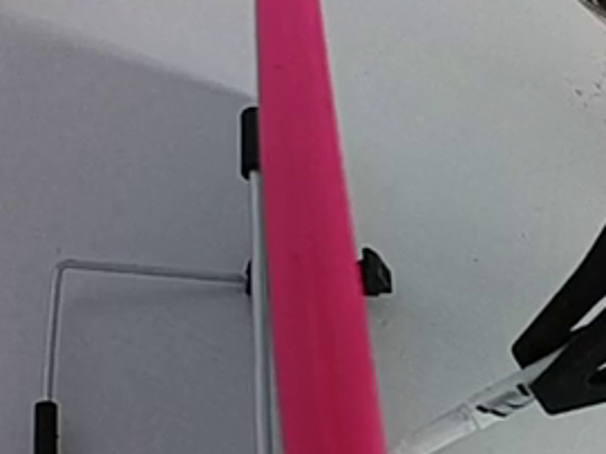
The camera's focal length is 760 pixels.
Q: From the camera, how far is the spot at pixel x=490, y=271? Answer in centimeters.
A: That's 42.7 cm.
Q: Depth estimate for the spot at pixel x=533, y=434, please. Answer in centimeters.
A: The camera is 36.4 cm from the spot at pixel x=533, y=434.
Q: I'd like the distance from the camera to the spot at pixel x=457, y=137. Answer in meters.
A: Depth: 0.492 m.
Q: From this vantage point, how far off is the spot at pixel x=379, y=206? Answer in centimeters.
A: The spot at pixel x=379, y=206 sits about 44.2 cm away.
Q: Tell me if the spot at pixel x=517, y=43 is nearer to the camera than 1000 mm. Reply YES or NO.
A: YES
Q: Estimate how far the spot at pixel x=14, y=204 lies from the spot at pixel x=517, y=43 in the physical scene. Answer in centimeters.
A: About 39.4 cm, straight-line.
